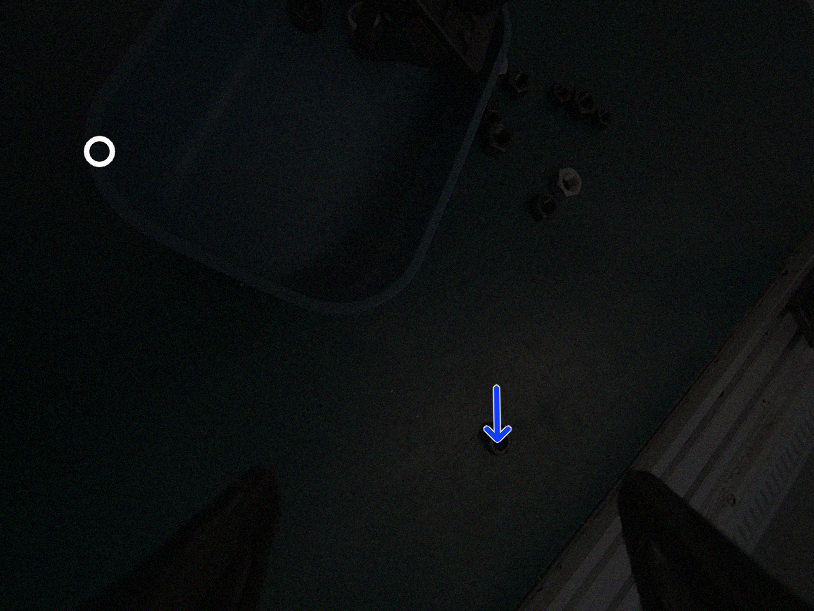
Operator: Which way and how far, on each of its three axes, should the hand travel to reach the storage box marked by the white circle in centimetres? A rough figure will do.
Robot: Left: 15 cm; up: 6 cm; forward: 11 cm.
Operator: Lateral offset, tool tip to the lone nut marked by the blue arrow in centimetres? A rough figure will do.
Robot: Right: 4 cm.
